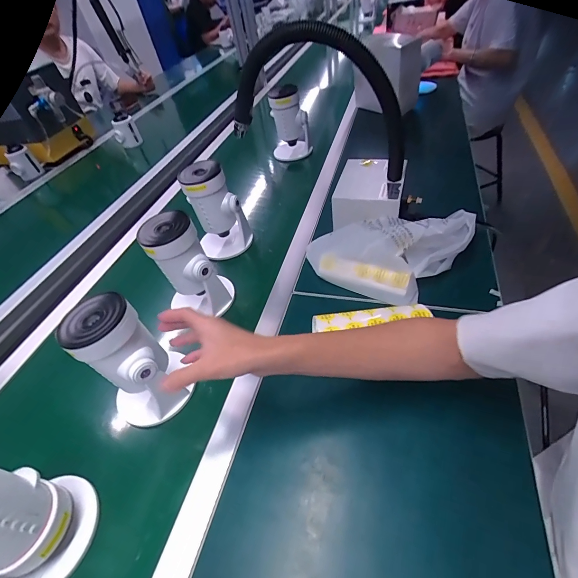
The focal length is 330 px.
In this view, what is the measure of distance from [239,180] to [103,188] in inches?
31.02

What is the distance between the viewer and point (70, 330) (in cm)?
38.3

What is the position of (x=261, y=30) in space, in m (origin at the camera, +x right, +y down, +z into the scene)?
(-0.144, -1.344, 1.714)

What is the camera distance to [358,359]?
1.235 feet

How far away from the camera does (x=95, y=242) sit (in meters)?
0.837

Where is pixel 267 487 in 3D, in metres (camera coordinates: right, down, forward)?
(-0.026, 0.239, 0.398)

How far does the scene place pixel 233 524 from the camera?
375 mm

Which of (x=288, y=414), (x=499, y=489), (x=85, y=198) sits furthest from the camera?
(x=85, y=198)

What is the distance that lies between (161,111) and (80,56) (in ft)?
1.136

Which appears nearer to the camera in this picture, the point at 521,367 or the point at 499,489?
the point at 521,367

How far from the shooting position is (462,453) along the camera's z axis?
37.5 cm

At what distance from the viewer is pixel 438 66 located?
924 millimetres

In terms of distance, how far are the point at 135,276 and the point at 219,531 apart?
43.5cm

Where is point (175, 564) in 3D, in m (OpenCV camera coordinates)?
(-0.166, 0.406, 0.485)

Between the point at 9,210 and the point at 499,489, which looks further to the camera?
the point at 9,210

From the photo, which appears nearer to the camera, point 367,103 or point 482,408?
point 482,408

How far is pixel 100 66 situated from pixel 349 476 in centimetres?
178.8

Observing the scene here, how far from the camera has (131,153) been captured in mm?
1190

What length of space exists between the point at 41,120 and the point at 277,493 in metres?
1.236

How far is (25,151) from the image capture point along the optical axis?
1.034 meters

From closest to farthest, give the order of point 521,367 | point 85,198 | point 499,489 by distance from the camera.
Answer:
point 521,367
point 499,489
point 85,198

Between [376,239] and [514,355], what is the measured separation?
304mm

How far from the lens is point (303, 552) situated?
1.148ft
